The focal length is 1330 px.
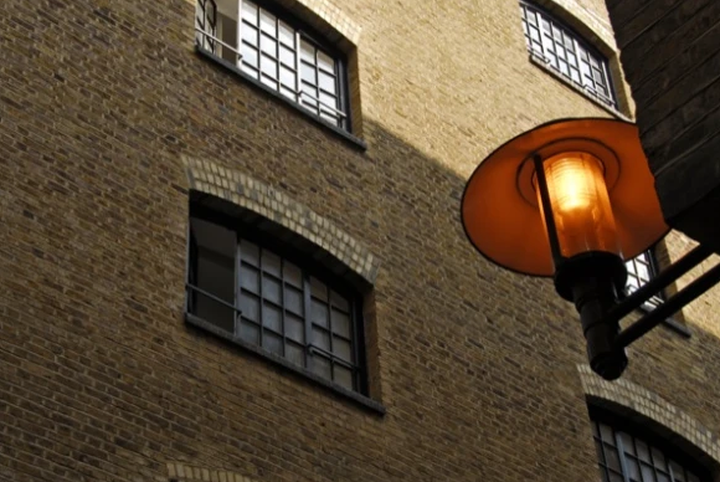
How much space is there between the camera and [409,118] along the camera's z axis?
14.2 metres

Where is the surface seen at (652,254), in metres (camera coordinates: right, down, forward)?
(3.65, 0.16, 16.77)

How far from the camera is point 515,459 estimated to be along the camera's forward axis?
12.1 meters

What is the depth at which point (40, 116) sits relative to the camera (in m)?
10.4

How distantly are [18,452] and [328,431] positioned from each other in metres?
2.90

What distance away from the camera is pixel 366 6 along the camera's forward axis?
14.9m

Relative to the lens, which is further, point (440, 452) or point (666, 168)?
point (440, 452)

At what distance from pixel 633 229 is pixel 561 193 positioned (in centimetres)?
35

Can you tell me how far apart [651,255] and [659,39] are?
11.3 metres

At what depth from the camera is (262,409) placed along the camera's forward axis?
33.9ft

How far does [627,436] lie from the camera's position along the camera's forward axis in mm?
14097

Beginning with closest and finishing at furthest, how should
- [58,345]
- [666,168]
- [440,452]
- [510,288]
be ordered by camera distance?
[666,168] < [58,345] < [440,452] < [510,288]

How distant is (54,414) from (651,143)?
4964mm

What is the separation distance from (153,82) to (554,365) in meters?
4.92

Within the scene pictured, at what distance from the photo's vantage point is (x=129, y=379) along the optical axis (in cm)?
954

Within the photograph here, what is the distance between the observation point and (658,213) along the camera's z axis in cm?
587

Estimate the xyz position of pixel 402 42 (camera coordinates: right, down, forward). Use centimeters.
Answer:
(48, -221, 1494)

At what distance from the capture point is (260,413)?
10.3 m

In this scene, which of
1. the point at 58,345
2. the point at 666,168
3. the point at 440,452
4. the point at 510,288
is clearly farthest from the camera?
the point at 510,288

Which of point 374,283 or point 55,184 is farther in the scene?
point 374,283

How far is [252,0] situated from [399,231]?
2.96 meters

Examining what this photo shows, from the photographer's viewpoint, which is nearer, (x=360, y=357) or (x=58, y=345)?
(x=58, y=345)

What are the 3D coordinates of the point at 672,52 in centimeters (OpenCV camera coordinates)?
(131, -79, 566)
